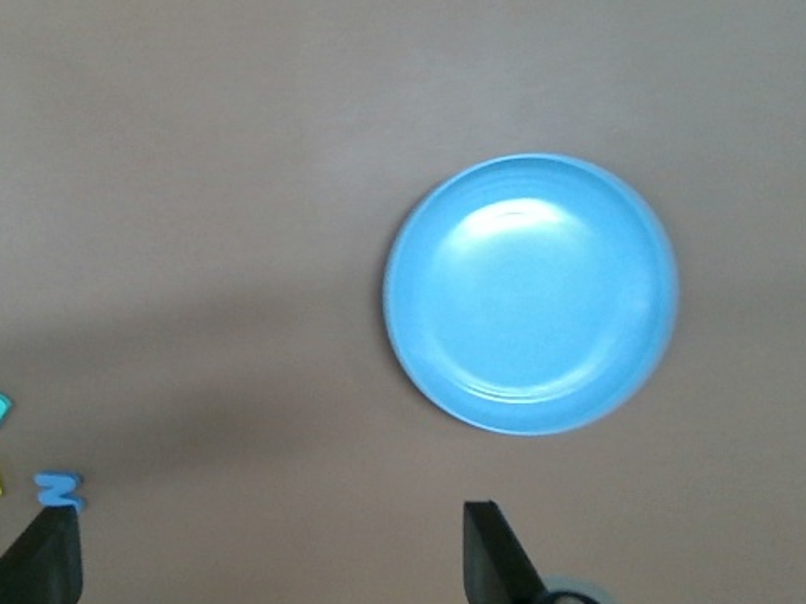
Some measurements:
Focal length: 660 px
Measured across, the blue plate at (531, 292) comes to 19.9 cm.
